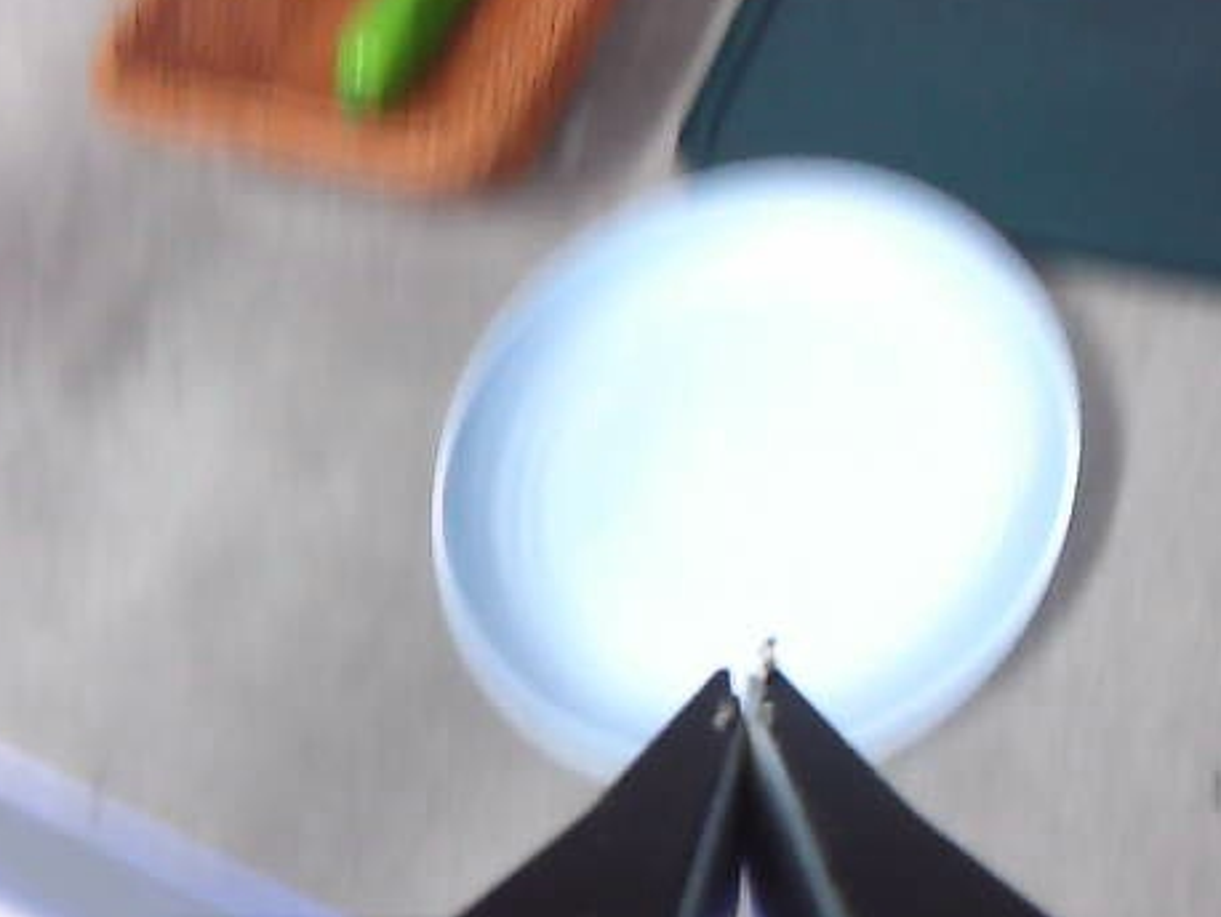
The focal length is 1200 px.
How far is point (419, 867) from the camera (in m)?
0.362
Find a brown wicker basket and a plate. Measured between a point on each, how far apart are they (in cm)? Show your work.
Brown wicker basket: at (219, 57), depth ≈ 48.8 cm
Plate: at (774, 411), depth ≈ 38.9 cm
Offset in the image plane ≈ 26.6 cm
Depth offset = 48.8 - 38.9 = 9.9 cm
Total distance = sqrt(offset in the image plane^2 + depth offset^2) = sqrt(26.6^2 + 9.9^2) = 28.4 cm
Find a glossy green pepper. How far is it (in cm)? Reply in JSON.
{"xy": [395, 30], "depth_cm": 45.6}
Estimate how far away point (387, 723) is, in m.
0.384
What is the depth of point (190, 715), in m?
0.405
